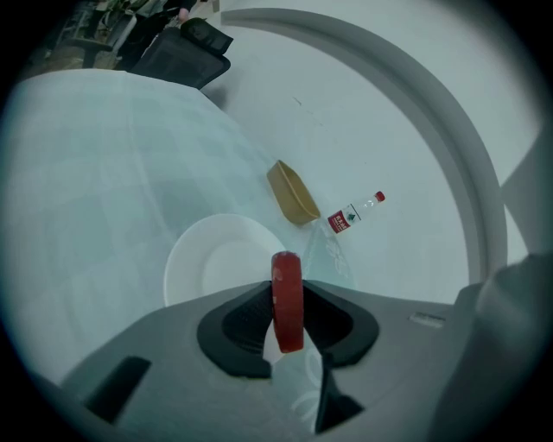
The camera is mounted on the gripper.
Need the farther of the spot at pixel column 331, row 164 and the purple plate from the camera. I'd need a view that shows the purple plate, and this one doesn't.
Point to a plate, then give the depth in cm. column 200, row 259, 10.6 cm
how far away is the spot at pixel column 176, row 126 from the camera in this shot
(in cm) 15.4 cm.
